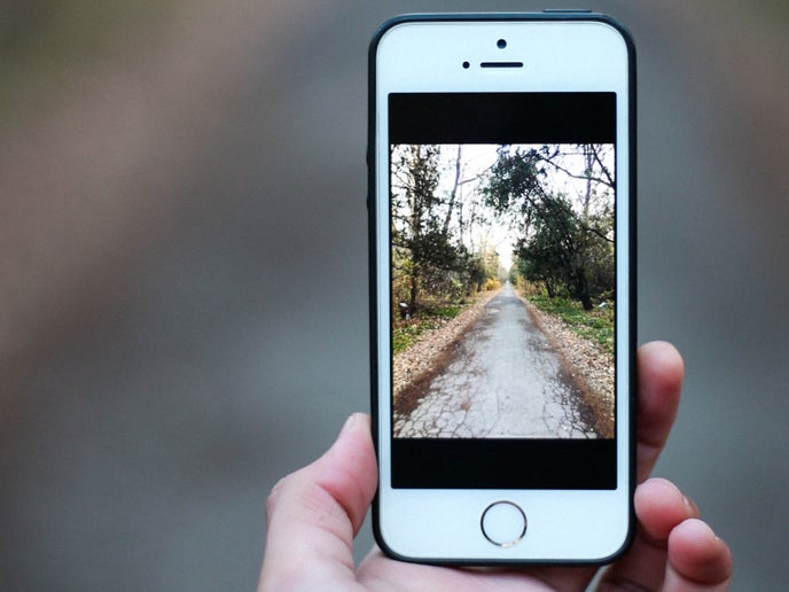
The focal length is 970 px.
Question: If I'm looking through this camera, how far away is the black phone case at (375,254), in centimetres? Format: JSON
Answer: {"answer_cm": 21.9}

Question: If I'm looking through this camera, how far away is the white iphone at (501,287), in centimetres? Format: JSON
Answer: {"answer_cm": 22.4}

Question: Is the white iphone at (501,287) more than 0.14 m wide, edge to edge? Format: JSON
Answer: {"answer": false}

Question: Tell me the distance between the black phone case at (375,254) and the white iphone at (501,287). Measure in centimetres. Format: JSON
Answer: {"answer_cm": 3.0}

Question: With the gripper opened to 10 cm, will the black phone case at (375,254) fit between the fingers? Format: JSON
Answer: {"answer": true}

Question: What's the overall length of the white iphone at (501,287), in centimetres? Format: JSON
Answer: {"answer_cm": 12.5}

